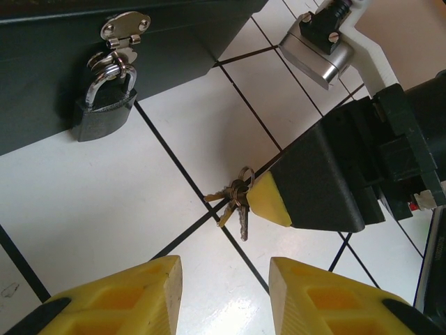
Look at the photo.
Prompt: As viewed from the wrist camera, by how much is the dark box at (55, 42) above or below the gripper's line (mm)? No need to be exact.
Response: Nudge it 70 mm up.

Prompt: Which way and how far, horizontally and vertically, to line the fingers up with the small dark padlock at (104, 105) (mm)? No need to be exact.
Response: I'd say 60 mm left and 40 mm up.

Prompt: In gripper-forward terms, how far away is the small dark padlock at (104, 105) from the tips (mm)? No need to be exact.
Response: Around 67 mm to go.

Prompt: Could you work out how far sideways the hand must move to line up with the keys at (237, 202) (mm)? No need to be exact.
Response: Looks like 9 mm right.

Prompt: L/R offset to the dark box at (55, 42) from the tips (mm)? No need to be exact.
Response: About 57 mm left.

